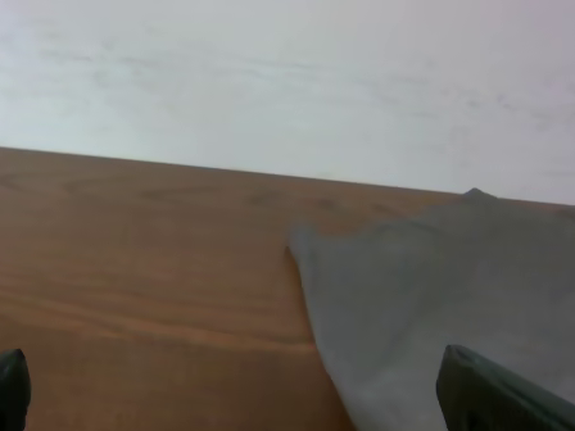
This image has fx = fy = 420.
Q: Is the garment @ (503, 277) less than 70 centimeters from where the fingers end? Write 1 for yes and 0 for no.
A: 1
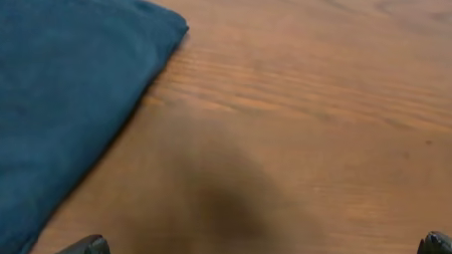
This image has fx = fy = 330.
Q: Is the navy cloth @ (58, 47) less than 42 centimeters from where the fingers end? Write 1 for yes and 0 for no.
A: 1
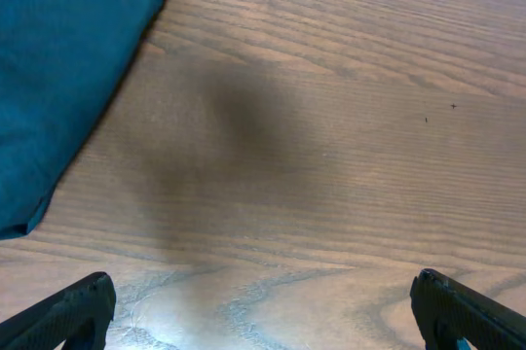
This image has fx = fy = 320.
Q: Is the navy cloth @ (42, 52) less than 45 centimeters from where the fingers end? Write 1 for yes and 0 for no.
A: 1
